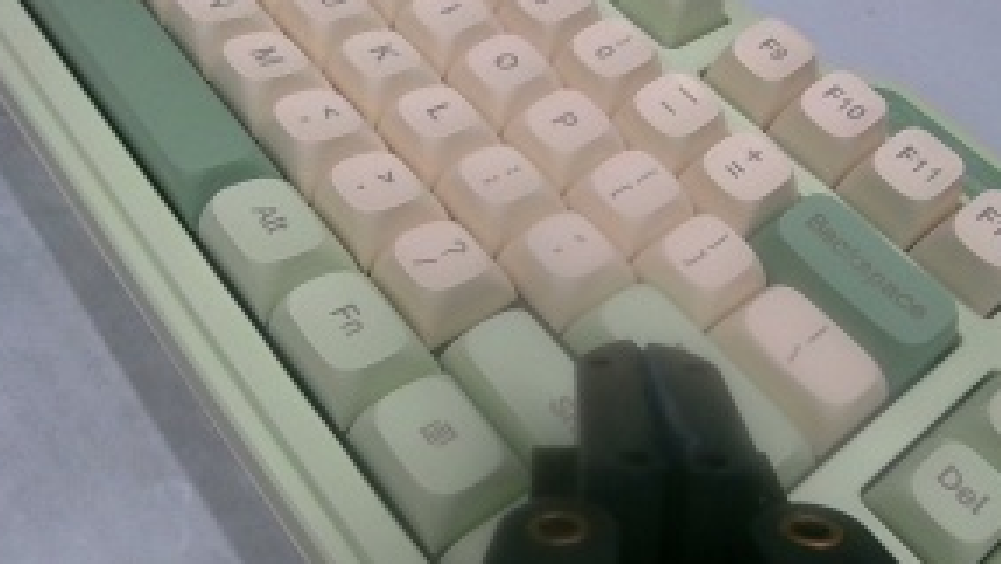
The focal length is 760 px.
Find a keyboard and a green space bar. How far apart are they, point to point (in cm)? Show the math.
Keyboard: at (425, 176), depth ≈ 13.5 cm
Green space bar: at (197, 152), depth ≈ 12.7 cm
Offset across the image ≈ 3.6 cm
Depth offset = 13.5 - 12.7 = 0.8 cm
Straight-line distance = √(offset across the image² + depth offset²) = √(3.6² + 0.8²) = 3.7 cm
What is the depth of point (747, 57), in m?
0.153
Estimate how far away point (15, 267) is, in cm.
14.2
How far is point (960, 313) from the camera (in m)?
0.137
